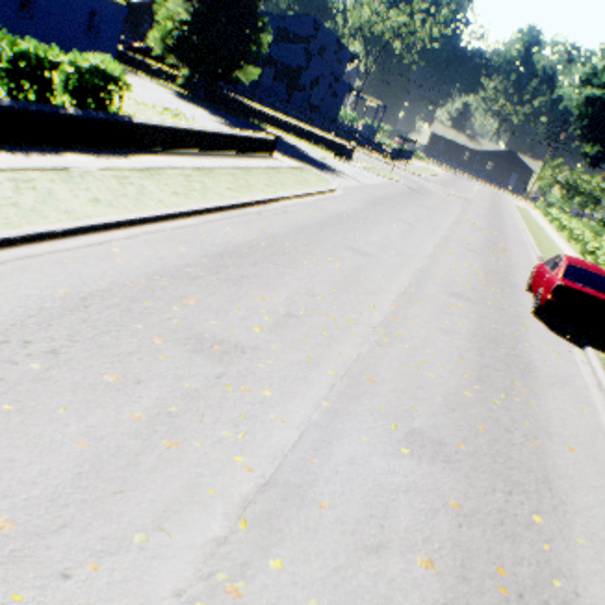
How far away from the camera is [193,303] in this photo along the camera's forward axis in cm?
802

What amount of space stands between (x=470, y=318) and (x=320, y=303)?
13.7 ft

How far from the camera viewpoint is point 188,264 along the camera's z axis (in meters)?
9.39

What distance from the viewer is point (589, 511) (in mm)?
6354

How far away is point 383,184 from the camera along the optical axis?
31.6m

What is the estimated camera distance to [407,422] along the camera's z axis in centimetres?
688

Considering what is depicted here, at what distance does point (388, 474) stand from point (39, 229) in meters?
5.68

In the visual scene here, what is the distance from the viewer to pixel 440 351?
967cm

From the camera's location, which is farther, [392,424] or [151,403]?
[392,424]

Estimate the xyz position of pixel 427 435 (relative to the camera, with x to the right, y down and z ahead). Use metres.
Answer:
(1.48, 1.55, 6.75)

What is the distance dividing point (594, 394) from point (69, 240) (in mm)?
9214

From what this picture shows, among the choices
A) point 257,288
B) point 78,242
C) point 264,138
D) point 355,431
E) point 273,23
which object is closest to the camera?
point 355,431

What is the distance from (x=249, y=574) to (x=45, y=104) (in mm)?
11371

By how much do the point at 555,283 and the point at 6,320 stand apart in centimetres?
1217

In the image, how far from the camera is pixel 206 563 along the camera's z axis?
157 inches

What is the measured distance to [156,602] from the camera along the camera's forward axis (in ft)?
11.8

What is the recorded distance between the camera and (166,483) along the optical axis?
459cm

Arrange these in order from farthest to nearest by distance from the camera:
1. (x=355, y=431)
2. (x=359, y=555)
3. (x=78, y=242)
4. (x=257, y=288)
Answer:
(x=257, y=288), (x=78, y=242), (x=355, y=431), (x=359, y=555)

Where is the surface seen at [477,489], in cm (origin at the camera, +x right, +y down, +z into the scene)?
(186, 196, 599)

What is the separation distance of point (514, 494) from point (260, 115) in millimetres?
36471

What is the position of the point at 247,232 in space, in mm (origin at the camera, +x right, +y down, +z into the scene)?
(-1055, -1408, 12437)

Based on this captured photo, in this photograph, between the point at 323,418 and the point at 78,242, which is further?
the point at 78,242

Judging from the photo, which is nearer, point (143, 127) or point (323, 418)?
point (323, 418)
